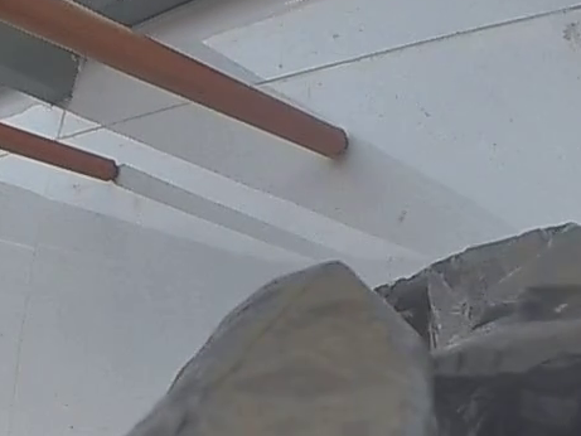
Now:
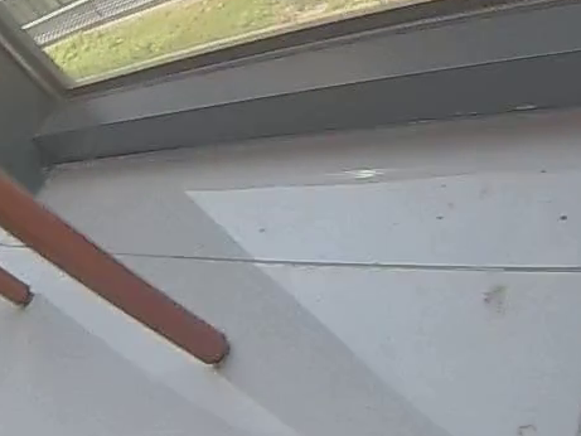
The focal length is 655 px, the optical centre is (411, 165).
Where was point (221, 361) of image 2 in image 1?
[342, 152]
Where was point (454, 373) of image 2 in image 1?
[557, 99]
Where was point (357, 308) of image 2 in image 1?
[452, 73]
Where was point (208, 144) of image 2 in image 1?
out of view
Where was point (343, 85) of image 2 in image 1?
out of view
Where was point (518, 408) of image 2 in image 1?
out of view
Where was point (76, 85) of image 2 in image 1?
out of view
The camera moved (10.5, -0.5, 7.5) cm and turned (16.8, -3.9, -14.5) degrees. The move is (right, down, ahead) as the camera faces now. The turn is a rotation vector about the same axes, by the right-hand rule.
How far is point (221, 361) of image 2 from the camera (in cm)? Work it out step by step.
Same point in image 1: (342, 152)
Lens distortion: too large to triangulate
Depth: about 47.3 cm
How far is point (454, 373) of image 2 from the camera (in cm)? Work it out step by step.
Same point in image 1: (557, 99)
Lens distortion: too large to triangulate
Depth: about 38.3 cm
